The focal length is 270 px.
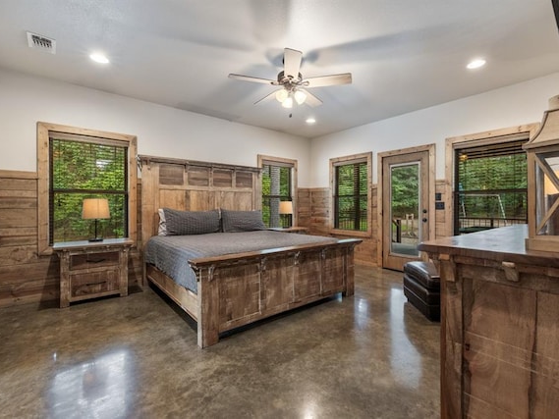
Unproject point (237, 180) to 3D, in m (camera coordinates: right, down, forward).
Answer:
(-0.81, -0.58, 5.28)

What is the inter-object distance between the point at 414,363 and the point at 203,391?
1614 millimetres

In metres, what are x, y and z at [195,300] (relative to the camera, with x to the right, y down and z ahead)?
(-0.78, 0.86, 2.54)

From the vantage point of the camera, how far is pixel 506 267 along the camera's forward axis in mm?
957

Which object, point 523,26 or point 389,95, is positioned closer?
point 523,26

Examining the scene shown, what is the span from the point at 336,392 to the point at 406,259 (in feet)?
11.9

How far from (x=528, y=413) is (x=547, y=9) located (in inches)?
119

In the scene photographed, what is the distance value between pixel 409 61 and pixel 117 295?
482 centimetres

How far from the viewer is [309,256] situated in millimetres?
3187

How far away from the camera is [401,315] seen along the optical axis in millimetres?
2970

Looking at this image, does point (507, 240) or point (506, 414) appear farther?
point (507, 240)

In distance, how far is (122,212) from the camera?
4365 millimetres

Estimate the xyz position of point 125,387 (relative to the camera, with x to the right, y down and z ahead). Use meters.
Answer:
(-1.06, 1.23, 1.90)

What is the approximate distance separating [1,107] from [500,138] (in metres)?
6.69

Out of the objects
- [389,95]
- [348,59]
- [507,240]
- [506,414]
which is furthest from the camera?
[389,95]

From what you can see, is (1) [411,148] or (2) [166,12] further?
(1) [411,148]

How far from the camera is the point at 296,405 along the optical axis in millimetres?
1688

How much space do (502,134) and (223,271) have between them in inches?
166

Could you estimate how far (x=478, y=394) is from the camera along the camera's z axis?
110cm

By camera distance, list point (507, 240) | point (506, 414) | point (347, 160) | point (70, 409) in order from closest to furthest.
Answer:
point (506, 414)
point (507, 240)
point (70, 409)
point (347, 160)

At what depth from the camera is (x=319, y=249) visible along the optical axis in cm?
324

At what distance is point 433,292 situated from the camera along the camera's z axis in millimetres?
2791

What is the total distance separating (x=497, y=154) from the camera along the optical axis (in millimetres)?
3835
